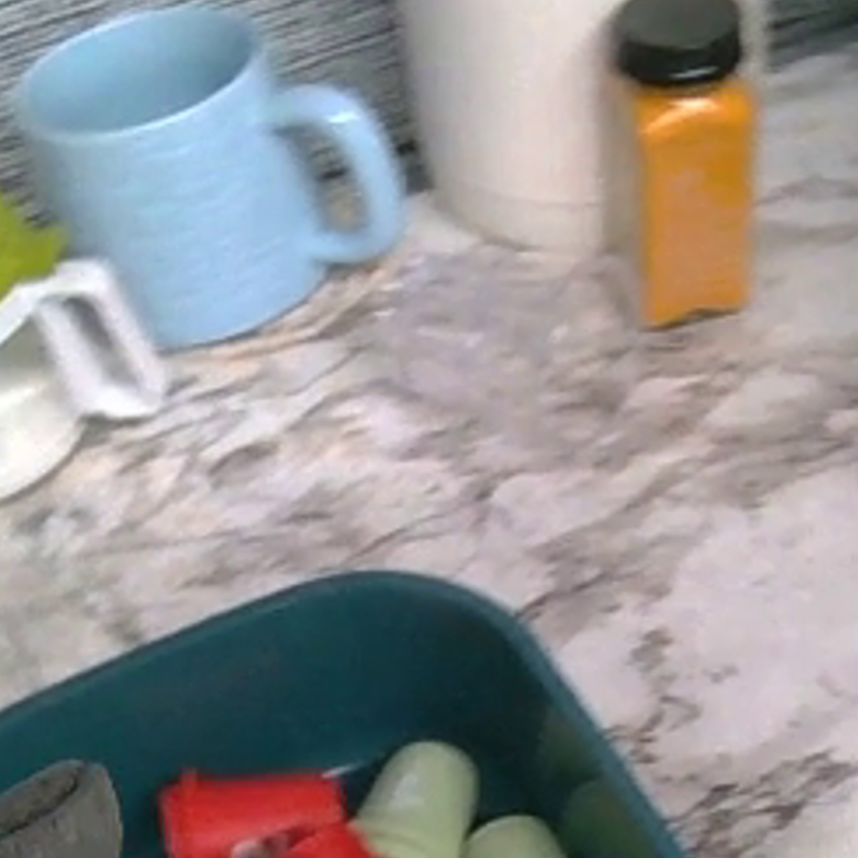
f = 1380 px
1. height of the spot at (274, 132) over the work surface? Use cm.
7.2
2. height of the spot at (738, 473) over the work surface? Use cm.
0.0
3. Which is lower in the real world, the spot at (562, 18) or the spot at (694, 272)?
spot at (694, 272)
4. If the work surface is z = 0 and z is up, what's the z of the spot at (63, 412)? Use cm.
1.9
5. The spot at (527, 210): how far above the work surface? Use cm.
2.3
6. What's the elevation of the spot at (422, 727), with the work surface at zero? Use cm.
1.7
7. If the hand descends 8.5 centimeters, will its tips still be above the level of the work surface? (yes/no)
Yes.
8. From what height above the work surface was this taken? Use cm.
31.9
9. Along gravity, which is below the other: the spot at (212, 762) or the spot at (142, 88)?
spot at (212, 762)
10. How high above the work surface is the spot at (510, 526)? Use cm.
0.0
